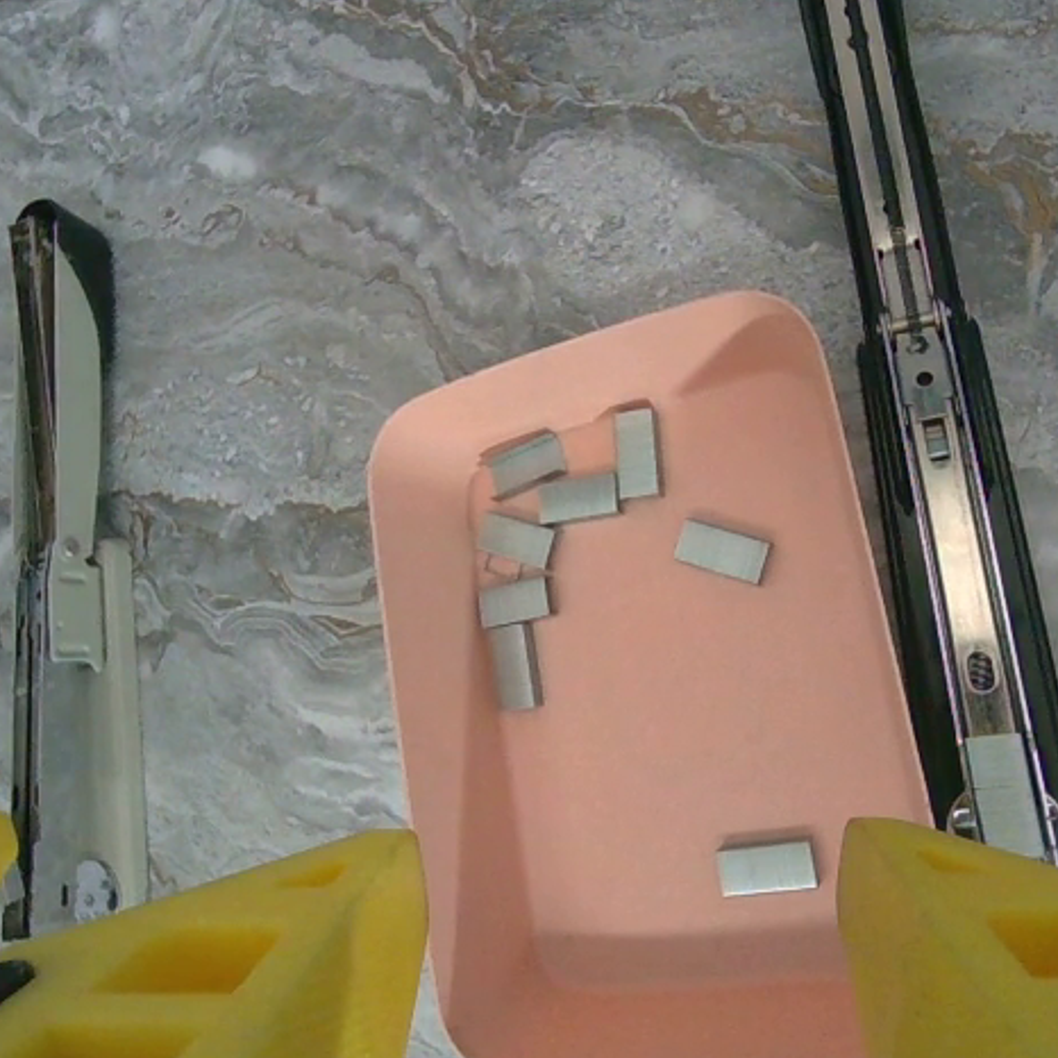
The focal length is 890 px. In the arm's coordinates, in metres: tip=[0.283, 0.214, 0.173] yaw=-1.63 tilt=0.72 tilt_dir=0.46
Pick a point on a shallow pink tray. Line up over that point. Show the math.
Shallow pink tray: at (802, 739)
Spot straight below the gripper: (867, 755)
Error right in the picture ≈ -0.016 m
Error up in the picture ≈ 0.004 m
Picture right, in the arm's axes = (cos(yaw), sin(yaw)) = (cos(-1.63), sin(-1.63)) = (-0.059, -0.998)
Picture up, in the arm's axes = (-sin(yaw), cos(yaw)) = (0.998, -0.059)
Move = error right · picture right + error up · picture up = -0.016 · (-0.059, -0.998) + 0.004 · (0.998, -0.059) = (0.005, 0.016) m
New position = tip + move = (0.283, 0.214) + (0.005, 0.016) = (0.288, 0.230) m
Length of the move = √(0.005² + 0.016²) = 0.017 m
Already lined up (within 0.02 m)? 0.017 < 0.02, so yes
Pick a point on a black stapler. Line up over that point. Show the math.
Black stapler: at (927, 418)
Spot straight below the gripper: (867, 755)
Error right in the picture ≈ 0.024 m
Error up in the picture ≈ 0.081 m
Picture right, in the arm's axes = (cos(yaw), sin(yaw)) = (cos(-1.63), sin(-1.63)) = (-0.059, -0.998)
Picture up, in the arm's axes = (-sin(yaw), cos(yaw)) = (0.998, -0.059)
Move = error right · picture right + error up · picture up = 0.024 · (-0.059, -0.998) + 0.081 · (0.998, -0.059) = (0.079, -0.029) m
New position = tip + move = (0.283, 0.214) + (0.079, -0.029) = (0.362, 0.185) m
Length of the move = √(0.079² + (-0.029)²) = 0.084 m
Already lined up (within 0.02 m)? 0.084 ≥ 0.02, so no
